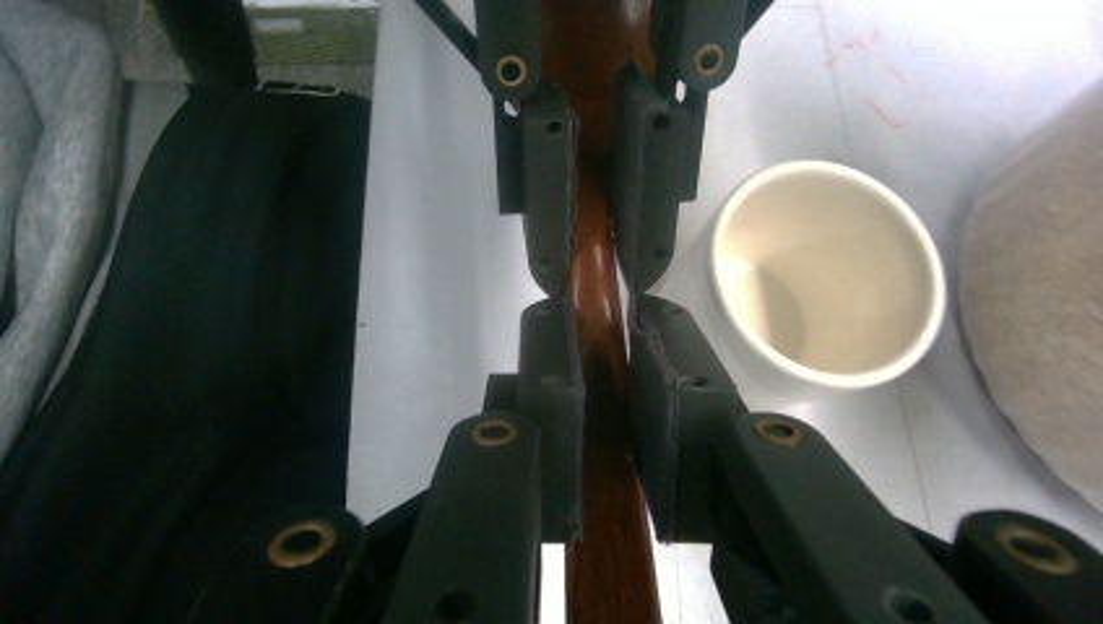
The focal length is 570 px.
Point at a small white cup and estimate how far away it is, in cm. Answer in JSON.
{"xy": [828, 274], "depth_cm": 18.5}
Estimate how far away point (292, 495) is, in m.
0.29
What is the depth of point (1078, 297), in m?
0.16
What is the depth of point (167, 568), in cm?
25.6
